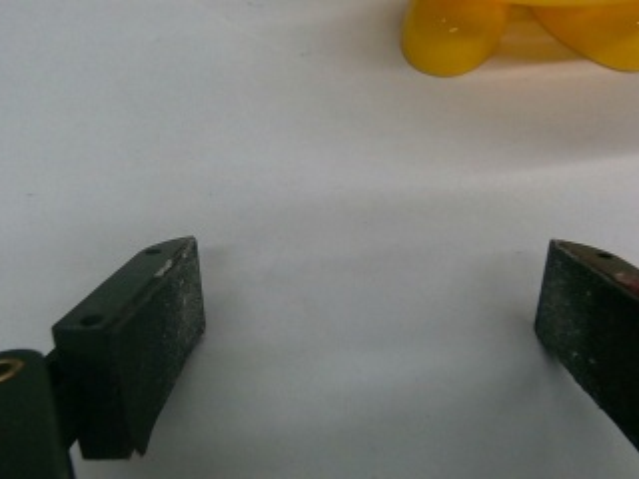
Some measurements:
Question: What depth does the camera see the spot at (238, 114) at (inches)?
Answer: around 5.3 inches

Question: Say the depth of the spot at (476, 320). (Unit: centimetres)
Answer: around 10.1 centimetres

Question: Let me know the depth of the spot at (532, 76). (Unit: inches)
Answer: around 5.5 inches

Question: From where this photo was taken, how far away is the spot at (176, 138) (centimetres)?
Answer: around 13.0 centimetres

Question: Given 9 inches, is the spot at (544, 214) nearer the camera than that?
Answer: yes

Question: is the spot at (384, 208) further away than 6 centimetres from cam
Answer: yes

